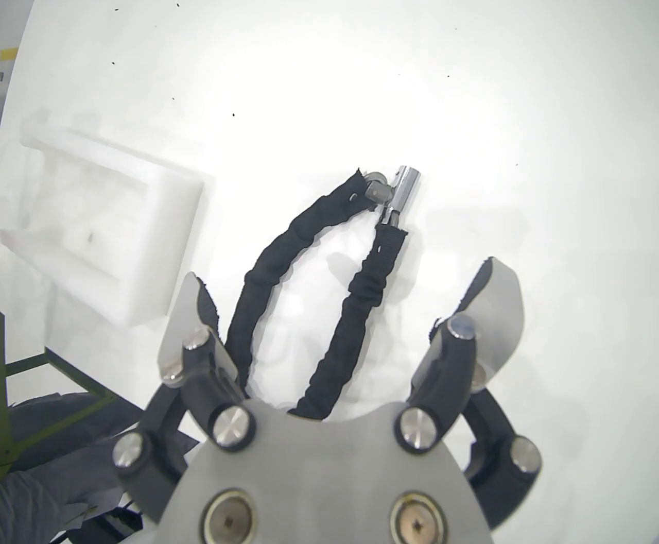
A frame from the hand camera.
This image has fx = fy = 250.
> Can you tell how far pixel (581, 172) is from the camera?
18 centimetres or so.
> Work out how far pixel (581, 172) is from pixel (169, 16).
Just about 44 centimetres.
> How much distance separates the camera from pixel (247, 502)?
I'd say 5 centimetres.
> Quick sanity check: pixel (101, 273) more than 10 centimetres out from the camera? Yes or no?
yes
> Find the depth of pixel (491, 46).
Its depth is about 19 centimetres.
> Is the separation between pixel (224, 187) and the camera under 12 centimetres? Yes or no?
no
